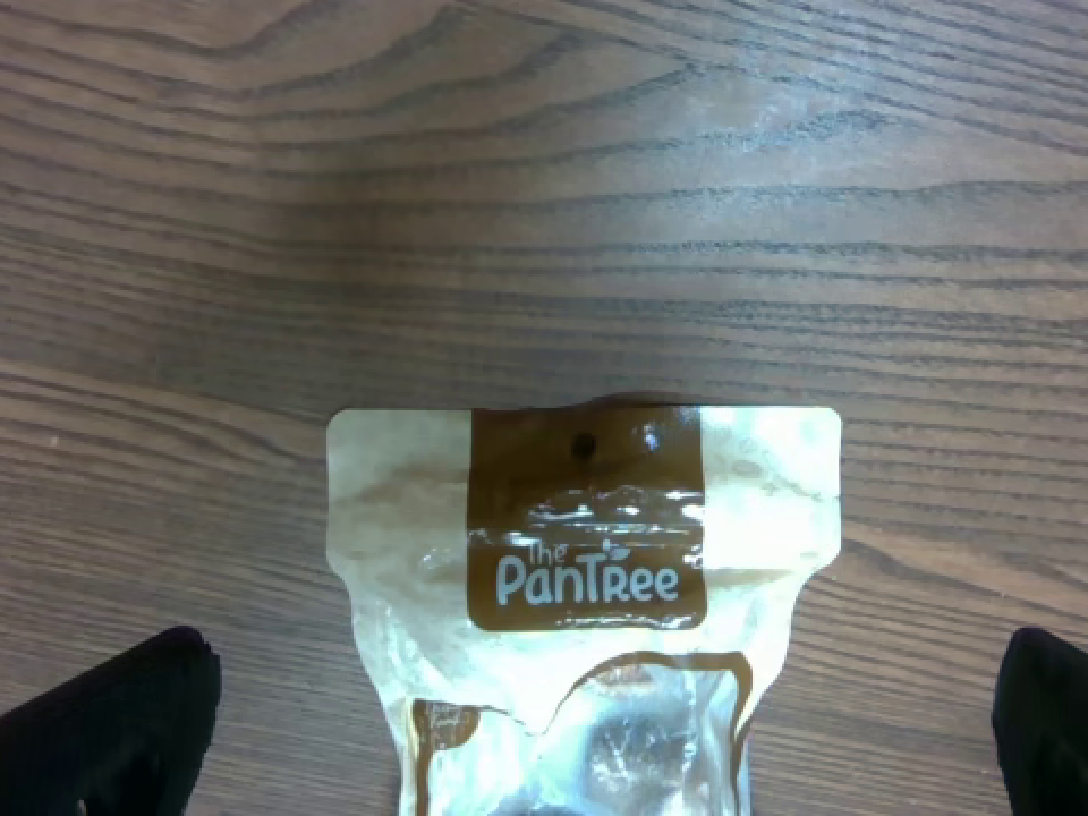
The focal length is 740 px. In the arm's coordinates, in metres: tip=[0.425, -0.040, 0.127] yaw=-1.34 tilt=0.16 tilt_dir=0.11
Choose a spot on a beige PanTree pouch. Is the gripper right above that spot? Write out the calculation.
Beige PanTree pouch: pixel (579, 547)
Where the gripper would land: (581, 393)
Offset right in the picture ≈ 0.000 m
Offset up in the picture ≈ -0.040 m
Picture right, in the arm's axes = (cos(yaw), sin(yaw)) = (cos(-1.34), sin(-1.34)) = (0.229, -0.973)
Picture up, in the arm's axes = (-sin(yaw), cos(yaw)) = (0.973, 0.229)
Move = offset right · picture right + offset up · picture up = 0.000 · (0.229, -0.973) + (-0.040) · (0.973, 0.229) = (-0.039, -0.009) m
New position = tip + move = (0.425, -0.040) + (-0.039, -0.009) = (0.386, -0.049) m
Distance to move = √((-0.039)² + (-0.009)²) = 0.040 m
Lined up (within 0.02 m)? 0.040 ≥ 0.02, so no
